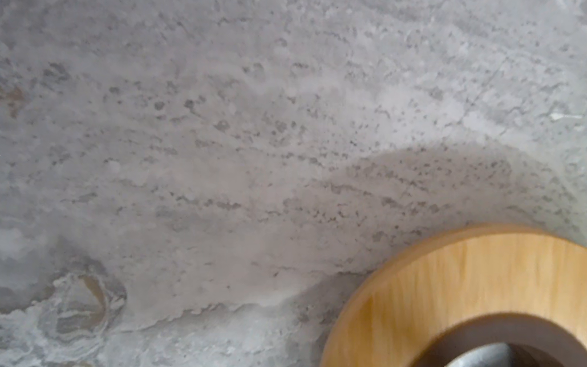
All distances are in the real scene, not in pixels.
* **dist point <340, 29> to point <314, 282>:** 7 centimeters.
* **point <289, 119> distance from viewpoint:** 12 centimeters.
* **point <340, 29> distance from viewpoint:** 11 centimeters.
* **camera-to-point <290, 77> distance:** 11 centimeters.
